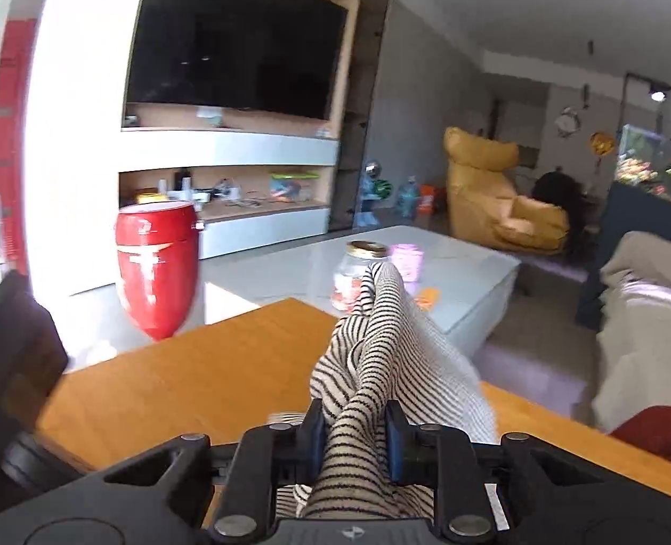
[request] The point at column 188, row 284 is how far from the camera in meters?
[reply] 1.06
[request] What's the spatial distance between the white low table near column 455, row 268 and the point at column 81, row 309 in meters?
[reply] 1.58
